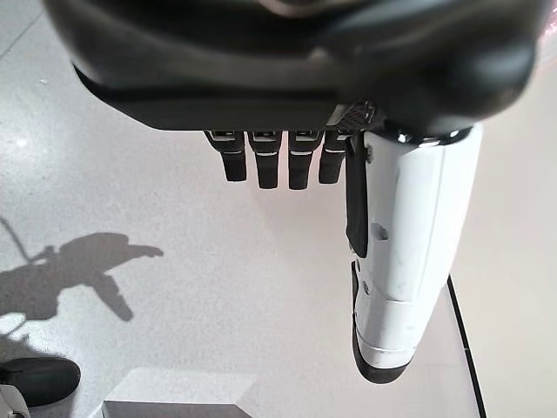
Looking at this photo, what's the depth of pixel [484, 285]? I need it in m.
About 1.379 m.
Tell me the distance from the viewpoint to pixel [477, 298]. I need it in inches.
About 54.9 in.
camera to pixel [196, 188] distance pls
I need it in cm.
About 75.7 cm.
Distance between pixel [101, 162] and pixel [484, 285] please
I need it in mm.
About 1631 mm.
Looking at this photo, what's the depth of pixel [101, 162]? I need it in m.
About 0.614 m.
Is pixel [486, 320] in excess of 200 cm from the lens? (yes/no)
No.
